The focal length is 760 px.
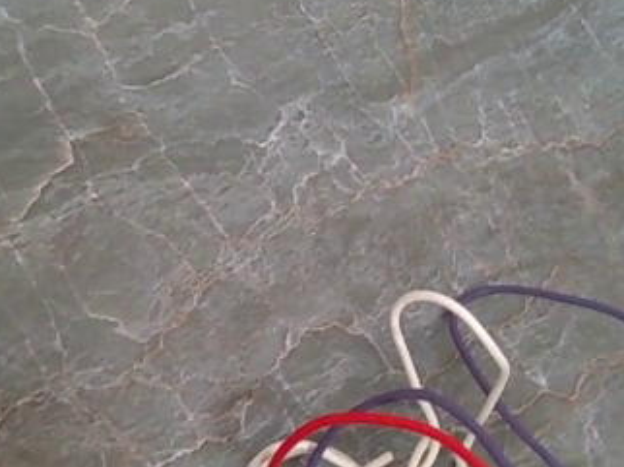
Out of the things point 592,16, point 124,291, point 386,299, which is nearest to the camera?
point 124,291

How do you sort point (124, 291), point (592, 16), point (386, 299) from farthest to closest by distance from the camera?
point (592, 16)
point (386, 299)
point (124, 291)

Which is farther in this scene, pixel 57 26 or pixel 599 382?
pixel 599 382

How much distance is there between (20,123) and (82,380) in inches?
1.98

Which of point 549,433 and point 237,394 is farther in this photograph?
point 549,433

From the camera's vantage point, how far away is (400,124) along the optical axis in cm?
17.5

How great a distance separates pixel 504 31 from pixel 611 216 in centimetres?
5.2

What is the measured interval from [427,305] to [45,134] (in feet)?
0.290

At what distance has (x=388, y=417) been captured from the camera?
15.4 centimetres

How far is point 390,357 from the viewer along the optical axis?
0.545 ft

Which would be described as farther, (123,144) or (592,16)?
(592,16)

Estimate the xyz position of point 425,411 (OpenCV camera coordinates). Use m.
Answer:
(0.025, 0.039, 0.167)

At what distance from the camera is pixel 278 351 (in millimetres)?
156

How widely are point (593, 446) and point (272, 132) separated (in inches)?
4.19

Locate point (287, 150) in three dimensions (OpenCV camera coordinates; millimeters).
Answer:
(-5, -17, 164)

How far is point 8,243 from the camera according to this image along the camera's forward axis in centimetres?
13.9

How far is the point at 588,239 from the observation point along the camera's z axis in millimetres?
191

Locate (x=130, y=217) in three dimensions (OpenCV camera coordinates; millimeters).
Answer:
(-36, -3, 148)

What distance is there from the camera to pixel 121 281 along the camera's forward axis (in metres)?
0.146

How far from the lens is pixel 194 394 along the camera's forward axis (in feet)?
0.486

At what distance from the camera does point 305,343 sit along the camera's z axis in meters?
0.159

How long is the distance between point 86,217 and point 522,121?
105mm

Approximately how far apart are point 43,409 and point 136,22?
0.258ft
